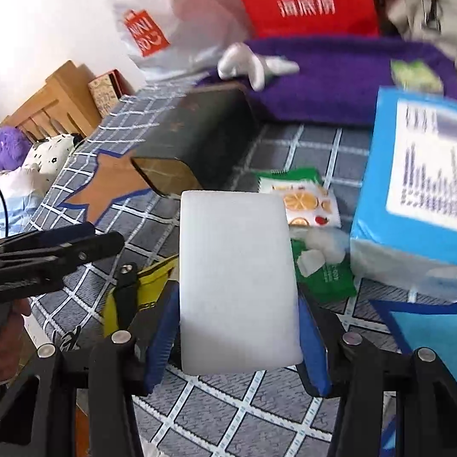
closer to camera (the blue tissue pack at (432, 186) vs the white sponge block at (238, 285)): white sponge block
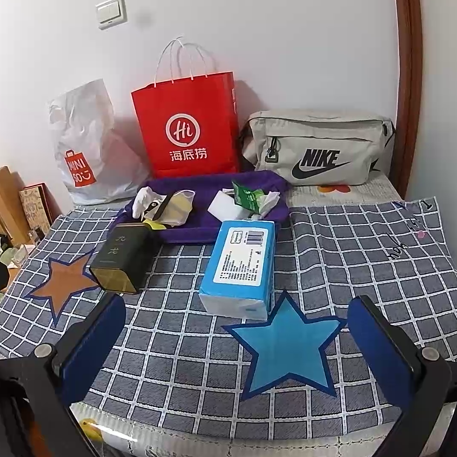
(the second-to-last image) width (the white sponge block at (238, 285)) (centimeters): 4.8
